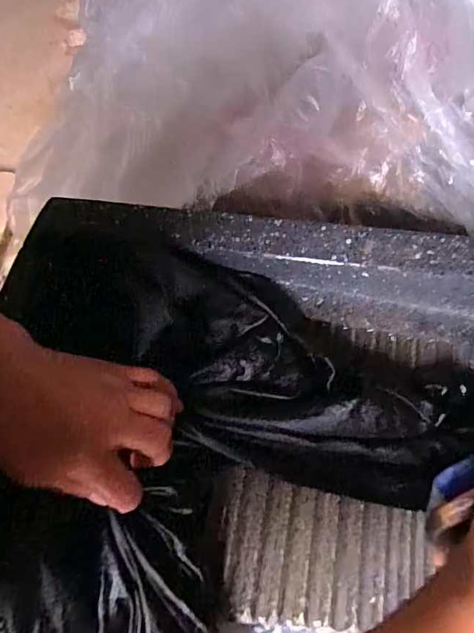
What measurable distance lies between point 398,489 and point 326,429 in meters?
0.080

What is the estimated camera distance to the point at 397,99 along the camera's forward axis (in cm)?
42.9

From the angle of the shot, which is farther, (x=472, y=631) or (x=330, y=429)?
(x=330, y=429)

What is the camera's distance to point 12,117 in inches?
60.18

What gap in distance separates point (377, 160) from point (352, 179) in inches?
1.48

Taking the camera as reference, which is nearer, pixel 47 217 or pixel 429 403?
pixel 429 403

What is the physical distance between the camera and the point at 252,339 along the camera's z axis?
1.296 feet

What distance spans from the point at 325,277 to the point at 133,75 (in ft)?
1.076

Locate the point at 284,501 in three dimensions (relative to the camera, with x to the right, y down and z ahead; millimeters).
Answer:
(45, 138, 391)

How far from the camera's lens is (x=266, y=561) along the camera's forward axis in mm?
383

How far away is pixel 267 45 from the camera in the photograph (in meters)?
0.471

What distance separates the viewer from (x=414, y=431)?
36.0cm

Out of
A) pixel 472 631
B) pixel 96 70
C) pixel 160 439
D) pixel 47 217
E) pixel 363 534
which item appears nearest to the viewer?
pixel 472 631

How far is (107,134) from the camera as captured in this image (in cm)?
55.5

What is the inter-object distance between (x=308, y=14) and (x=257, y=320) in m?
0.348

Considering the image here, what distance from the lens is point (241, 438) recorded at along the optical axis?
1.229ft

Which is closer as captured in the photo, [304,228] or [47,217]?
[304,228]

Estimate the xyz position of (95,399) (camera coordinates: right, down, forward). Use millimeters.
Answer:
(-85, 46, 329)

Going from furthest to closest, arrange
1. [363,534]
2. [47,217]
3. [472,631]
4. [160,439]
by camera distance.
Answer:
[47,217]
[363,534]
[160,439]
[472,631]

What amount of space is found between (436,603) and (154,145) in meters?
0.515

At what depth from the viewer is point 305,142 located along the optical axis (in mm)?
467

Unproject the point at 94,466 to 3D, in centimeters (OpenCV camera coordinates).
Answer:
(-8.0, 8.4, 32.4)

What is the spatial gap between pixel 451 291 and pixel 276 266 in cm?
16.2
